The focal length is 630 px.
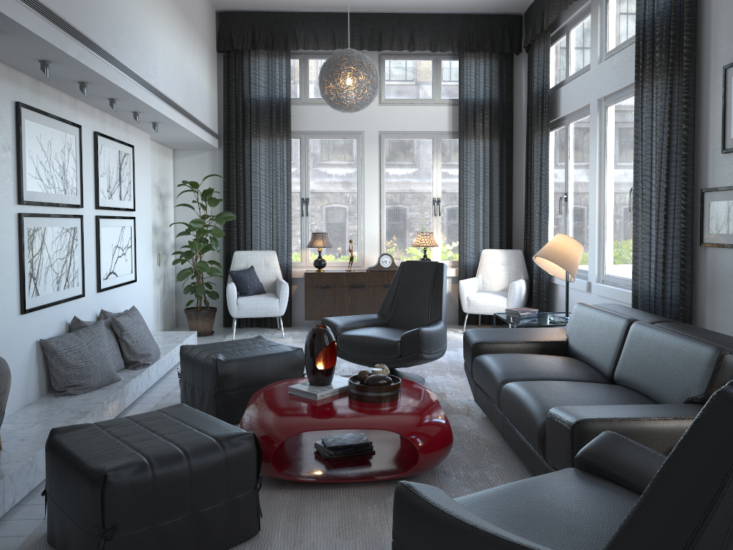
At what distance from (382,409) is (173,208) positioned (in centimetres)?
465

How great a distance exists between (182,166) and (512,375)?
186 inches

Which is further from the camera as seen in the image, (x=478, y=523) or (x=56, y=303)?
(x=56, y=303)

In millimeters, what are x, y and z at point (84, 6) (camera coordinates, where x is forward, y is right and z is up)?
(3140, -1398, 1201)

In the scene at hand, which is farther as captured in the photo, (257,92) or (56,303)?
(257,92)

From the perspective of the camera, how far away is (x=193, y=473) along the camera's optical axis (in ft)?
6.63

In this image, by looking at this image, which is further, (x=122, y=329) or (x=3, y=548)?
(x=122, y=329)

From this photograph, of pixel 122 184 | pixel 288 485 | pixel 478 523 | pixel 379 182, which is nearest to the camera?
pixel 478 523

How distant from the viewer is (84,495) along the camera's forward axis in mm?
1903

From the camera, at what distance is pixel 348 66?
504 centimetres

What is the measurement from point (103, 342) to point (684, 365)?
3098 mm

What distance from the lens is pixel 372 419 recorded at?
2628 mm

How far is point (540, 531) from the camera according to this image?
4.94 feet

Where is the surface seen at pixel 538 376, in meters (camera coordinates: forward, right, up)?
(3.12, 0.85, -0.62)

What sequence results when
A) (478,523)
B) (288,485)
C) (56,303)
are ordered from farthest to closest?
(56,303) > (288,485) > (478,523)

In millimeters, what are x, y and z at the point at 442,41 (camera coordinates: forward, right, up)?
(6644, 791, 2174)

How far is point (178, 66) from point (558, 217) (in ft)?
12.2

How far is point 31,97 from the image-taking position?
340cm

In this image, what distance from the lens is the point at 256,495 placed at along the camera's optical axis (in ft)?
7.19

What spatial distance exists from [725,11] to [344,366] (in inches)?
132

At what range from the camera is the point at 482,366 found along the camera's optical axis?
343 cm

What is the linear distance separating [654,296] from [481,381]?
1301 mm

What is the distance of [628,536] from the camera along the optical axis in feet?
3.84
